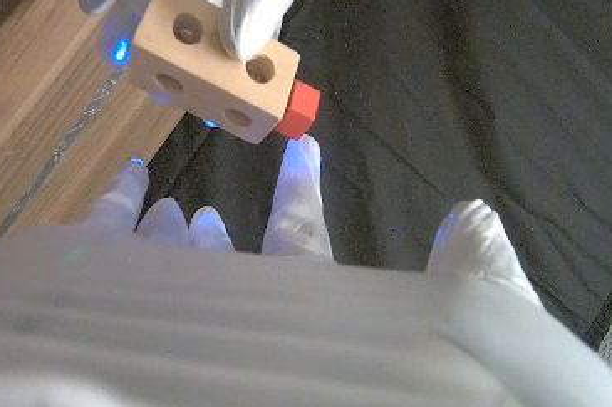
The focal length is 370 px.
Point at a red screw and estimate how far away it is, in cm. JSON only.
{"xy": [294, 111], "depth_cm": 16.6}
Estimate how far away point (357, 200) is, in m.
0.67
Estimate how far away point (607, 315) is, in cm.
68.9
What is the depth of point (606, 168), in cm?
70.6
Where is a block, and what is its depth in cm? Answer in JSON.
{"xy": [213, 62], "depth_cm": 15.2}
